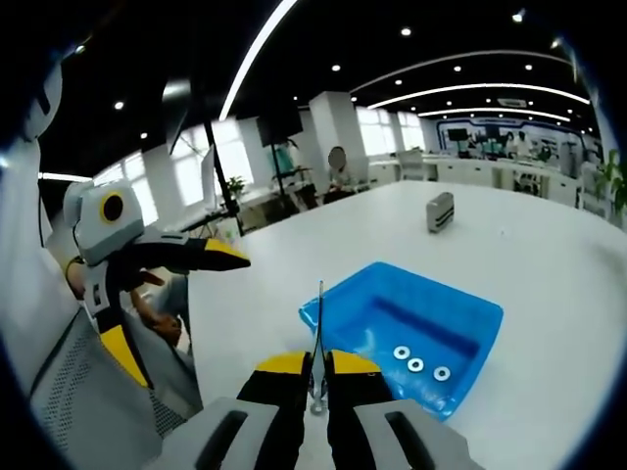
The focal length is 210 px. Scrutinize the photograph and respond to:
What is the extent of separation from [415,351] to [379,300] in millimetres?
85

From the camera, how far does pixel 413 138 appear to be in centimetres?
519.6

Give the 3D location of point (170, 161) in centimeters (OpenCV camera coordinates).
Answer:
(-291.2, -182.2, 310.9)

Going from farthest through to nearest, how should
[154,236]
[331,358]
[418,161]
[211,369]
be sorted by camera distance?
1. [418,161]
2. [211,369]
3. [154,236]
4. [331,358]

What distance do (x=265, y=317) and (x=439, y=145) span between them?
7.701m

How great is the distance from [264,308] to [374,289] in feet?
0.544

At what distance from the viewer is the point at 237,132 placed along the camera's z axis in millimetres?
3669

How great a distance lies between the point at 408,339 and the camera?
18.9 cm

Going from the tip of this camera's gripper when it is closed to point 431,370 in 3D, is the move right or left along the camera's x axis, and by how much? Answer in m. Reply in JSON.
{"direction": "right", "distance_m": 0.102}

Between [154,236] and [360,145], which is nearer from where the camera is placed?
[154,236]

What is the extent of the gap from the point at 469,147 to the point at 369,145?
273.0 cm

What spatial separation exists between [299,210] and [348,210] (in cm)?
181.4

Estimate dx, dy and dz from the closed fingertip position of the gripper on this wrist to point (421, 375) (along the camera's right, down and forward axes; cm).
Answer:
(9.1, 5.0, 2.0)

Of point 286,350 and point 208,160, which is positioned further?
point 208,160

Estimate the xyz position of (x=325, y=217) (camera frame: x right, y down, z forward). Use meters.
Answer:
(0.031, -0.112, 0.680)

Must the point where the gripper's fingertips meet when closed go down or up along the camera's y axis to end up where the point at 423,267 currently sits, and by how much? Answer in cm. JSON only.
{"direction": "up", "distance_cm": 3.6}

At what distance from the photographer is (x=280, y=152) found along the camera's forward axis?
1.736 m

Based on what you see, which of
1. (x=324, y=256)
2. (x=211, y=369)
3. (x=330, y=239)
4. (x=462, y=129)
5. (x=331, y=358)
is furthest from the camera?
(x=462, y=129)

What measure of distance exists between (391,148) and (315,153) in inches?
92.27

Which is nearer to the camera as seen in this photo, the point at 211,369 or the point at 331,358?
the point at 331,358

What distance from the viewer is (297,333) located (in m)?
0.241

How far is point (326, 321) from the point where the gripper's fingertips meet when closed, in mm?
94

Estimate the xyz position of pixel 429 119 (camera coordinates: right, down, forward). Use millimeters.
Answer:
(3775, -4401, 5108)

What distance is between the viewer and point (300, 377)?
7.2 centimetres

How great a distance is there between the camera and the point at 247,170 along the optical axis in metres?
4.001

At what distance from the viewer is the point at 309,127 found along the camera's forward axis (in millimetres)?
4270

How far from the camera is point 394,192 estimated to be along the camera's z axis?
852 millimetres
